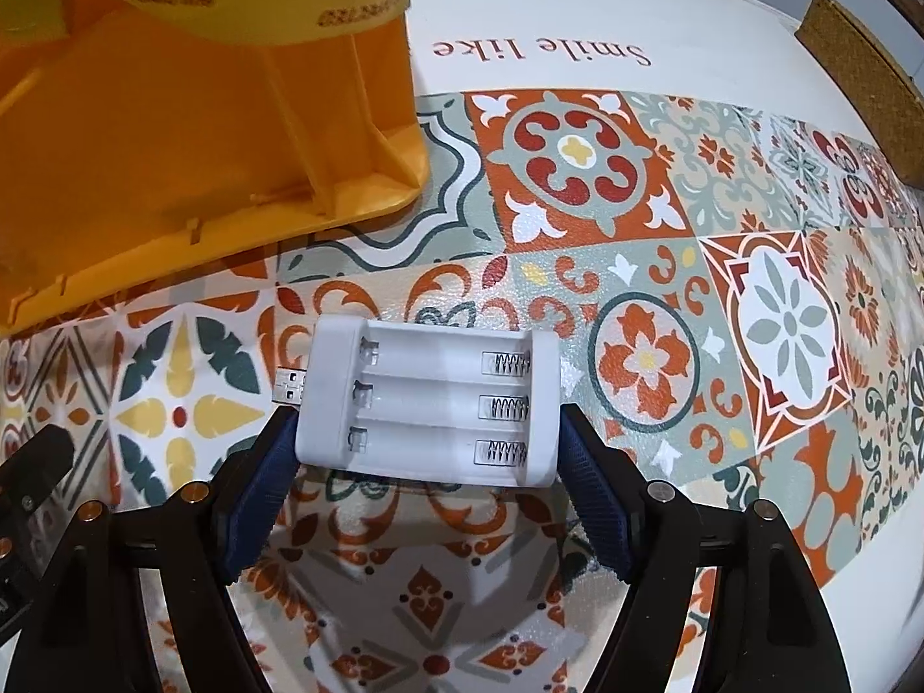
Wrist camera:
Would turning the camera right swing it away from or toward the USB plug? Answer: Away from.
After turning this image 90 degrees to the left, is the USB plug in the top or bottom half? Answer: Bottom.
